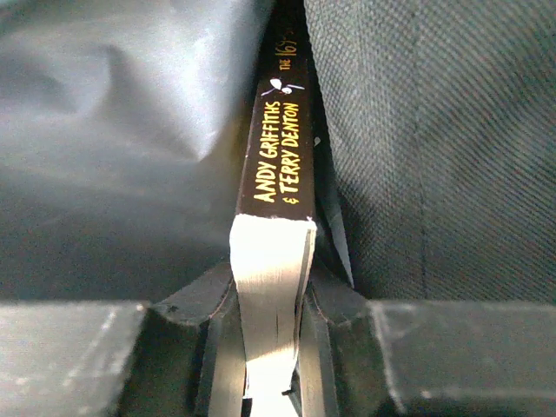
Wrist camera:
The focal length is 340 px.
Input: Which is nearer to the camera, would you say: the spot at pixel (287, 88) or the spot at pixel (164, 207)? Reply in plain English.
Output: The spot at pixel (287, 88) is in front.
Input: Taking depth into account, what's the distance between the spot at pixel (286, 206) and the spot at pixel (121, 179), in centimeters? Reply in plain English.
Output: Estimated: 12 centimeters.
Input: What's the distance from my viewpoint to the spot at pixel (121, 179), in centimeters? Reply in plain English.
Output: Looks like 17 centimeters.
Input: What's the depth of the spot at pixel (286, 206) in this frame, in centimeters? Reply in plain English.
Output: I'd estimate 9 centimeters.
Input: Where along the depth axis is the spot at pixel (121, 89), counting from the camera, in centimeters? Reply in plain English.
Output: 15 centimeters.
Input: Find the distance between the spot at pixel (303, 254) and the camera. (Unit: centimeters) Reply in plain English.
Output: About 9 centimeters from the camera.
